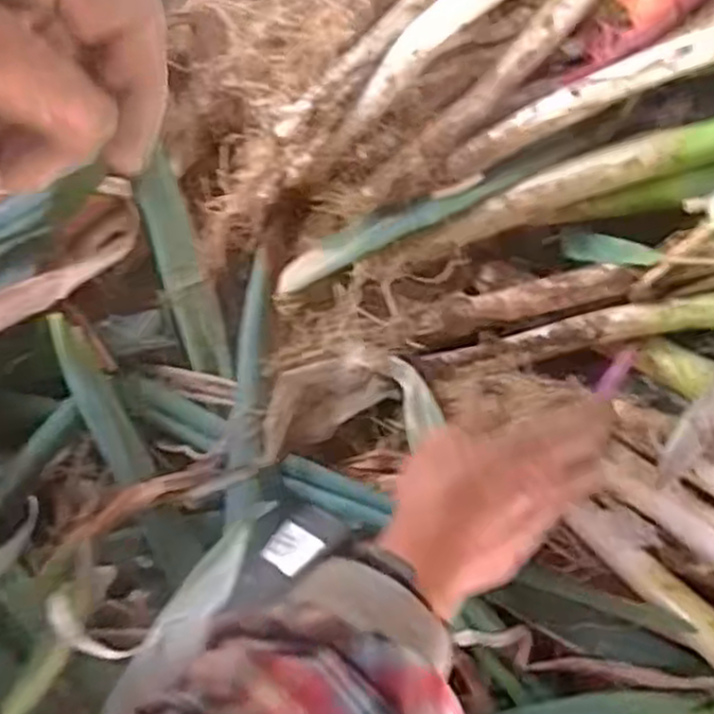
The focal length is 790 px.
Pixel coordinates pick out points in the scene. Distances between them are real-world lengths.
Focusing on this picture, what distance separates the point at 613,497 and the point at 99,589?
1.005 ft

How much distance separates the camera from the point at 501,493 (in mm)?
384

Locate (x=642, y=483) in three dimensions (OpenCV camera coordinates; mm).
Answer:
(172, 76, 471)

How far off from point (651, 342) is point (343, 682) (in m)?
0.338

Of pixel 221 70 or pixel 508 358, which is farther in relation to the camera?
pixel 221 70

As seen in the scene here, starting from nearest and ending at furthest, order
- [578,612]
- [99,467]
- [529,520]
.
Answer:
[529,520] < [578,612] < [99,467]

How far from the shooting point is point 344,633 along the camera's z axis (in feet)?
0.955

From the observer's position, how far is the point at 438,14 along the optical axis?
0.492m

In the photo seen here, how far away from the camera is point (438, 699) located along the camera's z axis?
291 mm

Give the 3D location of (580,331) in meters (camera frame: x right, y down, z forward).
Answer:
(0.151, -0.017, 0.521)

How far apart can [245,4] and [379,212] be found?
0.651 feet

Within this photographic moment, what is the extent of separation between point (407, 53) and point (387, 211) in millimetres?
106

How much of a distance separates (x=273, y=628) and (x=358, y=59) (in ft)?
1.163

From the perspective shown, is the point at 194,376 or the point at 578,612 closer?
the point at 578,612

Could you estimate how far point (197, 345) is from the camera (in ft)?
1.871

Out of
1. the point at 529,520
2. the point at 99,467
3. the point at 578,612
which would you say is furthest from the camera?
the point at 99,467

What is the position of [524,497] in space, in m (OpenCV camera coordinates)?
(0.083, 0.068, 0.394)

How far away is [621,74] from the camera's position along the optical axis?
18.73 inches

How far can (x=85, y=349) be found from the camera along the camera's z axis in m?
0.552

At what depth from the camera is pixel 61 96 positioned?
0.673 ft

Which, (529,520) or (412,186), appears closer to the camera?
(529,520)

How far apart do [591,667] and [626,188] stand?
0.304m

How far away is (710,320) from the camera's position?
1.618ft
